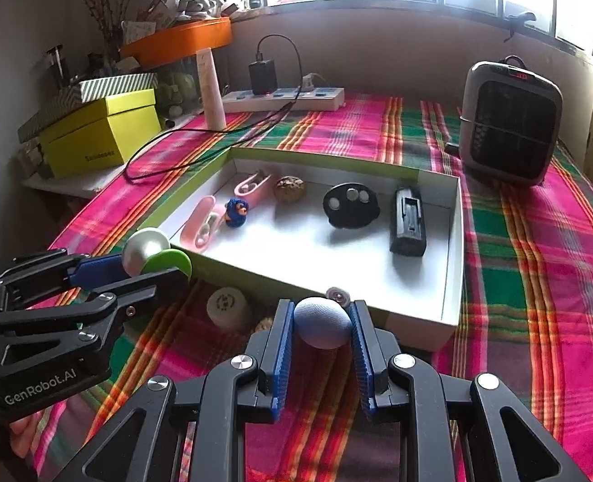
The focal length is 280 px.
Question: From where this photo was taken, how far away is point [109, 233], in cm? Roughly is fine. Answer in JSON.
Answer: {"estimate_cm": 28}

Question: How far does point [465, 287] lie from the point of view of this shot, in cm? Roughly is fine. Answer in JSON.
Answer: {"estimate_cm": 17}

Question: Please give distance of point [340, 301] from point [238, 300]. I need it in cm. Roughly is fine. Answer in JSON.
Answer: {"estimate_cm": 8}

